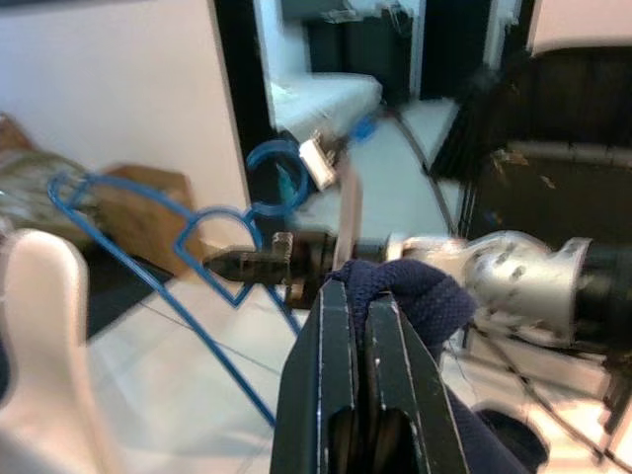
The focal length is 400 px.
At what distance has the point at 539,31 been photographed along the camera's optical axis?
866mm

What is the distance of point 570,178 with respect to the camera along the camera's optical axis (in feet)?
2.686

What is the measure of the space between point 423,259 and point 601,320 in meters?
0.113

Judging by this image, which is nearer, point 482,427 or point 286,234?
point 482,427

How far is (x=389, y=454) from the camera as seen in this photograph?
6.5cm

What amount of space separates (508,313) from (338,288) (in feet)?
0.709

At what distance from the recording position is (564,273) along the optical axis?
0.249 metres

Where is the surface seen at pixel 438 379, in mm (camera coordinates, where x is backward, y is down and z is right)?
(-72, 26, 21)

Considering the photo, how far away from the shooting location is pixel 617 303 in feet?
0.770

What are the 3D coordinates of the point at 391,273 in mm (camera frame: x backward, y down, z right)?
(-105, 10, 19)

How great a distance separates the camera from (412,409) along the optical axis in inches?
2.58

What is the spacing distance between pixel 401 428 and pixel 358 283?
3.8cm

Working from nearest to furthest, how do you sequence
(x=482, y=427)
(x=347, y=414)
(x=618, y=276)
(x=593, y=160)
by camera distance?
(x=347, y=414)
(x=482, y=427)
(x=618, y=276)
(x=593, y=160)

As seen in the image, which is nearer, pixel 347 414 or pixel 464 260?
pixel 347 414

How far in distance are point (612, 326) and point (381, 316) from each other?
0.228 m

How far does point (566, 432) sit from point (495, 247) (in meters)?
1.046

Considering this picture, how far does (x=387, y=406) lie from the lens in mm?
66

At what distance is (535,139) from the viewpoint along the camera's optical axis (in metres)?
0.844

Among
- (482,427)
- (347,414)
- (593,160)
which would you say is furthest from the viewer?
(593,160)

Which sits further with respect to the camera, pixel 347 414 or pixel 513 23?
pixel 513 23

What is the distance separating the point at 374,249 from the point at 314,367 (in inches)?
8.90

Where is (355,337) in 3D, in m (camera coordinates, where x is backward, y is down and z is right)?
(-0.080, 0.020, 0.007)

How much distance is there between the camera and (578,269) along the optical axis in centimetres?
24.7
